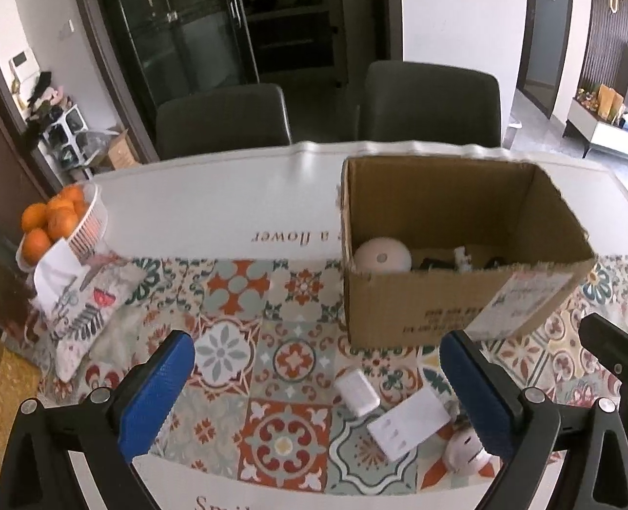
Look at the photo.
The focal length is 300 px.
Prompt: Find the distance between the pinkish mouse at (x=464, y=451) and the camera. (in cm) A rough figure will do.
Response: 21 cm.

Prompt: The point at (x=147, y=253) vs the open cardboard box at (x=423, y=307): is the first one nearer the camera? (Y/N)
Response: N.

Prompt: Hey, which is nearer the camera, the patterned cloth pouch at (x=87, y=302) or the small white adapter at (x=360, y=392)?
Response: That's the small white adapter.

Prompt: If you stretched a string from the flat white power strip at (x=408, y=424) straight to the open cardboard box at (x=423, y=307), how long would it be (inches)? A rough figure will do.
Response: Just about 5 in.

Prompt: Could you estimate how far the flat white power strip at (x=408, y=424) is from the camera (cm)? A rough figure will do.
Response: 25 cm or so.

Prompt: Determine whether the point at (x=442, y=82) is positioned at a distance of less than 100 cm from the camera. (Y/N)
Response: Y.

